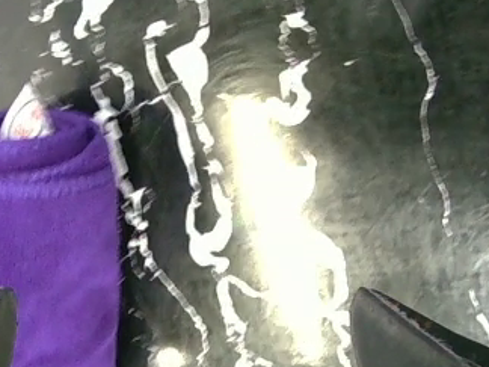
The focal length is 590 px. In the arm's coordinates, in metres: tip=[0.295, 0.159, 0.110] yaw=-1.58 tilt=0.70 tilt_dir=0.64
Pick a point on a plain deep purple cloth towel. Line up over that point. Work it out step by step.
Plain deep purple cloth towel: pixel (17, 213)
Spot straight below the gripper: (298, 202)
Offset right in the picture ≈ -0.078 m
Offset up in the picture ≈ 0.005 m
Picture right, in the arm's axes = (cos(yaw), sin(yaw)) = (cos(-1.58), sin(-1.58)) = (-0.009, -1.000)
Picture up, in the arm's axes = (-sin(yaw), cos(yaw)) = (1.000, -0.009)
Move = offset right * picture right + offset up * picture up = -0.078 * (-0.009, -1.000) + 0.005 * (1.000, -0.009) = (0.006, 0.078) m
Target = tip + move = (0.295, 0.159) + (0.006, 0.078) = (0.301, 0.237) m
Distance to move = sqrt(0.006^2 + 0.078^2) = 0.078 m
Lined up already (within 0.02 m)? 0.078 >= 0.02, so no
